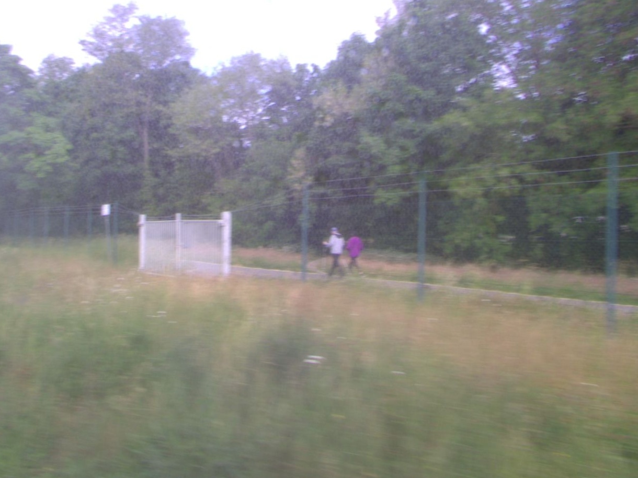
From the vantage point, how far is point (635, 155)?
18764mm

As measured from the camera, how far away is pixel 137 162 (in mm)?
47115

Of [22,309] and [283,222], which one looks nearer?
[22,309]

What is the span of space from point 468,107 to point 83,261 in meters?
14.6

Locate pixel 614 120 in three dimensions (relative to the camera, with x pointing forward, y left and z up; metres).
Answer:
(14.14, -7.78, 3.02)

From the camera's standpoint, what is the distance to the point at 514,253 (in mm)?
23448

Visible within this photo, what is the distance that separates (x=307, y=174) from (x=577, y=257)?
41.1 feet

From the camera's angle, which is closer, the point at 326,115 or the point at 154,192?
the point at 326,115

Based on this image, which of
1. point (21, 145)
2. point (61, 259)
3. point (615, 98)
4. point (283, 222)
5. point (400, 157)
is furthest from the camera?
point (21, 145)

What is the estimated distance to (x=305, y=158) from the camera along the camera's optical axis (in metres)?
26.5

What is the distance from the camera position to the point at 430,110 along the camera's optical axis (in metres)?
20.4

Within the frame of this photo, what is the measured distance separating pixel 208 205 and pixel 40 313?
1211 inches

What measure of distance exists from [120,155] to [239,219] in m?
16.7

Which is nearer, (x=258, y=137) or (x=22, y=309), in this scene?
(x=22, y=309)

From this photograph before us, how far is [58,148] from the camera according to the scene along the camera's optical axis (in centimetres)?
2855

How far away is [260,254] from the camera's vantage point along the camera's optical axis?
2372cm

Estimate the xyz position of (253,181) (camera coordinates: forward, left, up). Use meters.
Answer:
(35.73, 4.66, 3.90)

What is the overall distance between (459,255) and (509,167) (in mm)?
5495

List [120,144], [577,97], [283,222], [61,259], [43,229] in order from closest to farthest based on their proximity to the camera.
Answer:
[61,259] < [577,97] < [43,229] < [283,222] < [120,144]

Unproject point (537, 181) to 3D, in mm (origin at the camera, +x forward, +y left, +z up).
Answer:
(20853, -8523, 2188)

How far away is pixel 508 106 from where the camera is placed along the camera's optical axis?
55.1 ft

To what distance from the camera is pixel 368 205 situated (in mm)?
25686

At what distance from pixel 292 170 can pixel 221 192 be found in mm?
10776
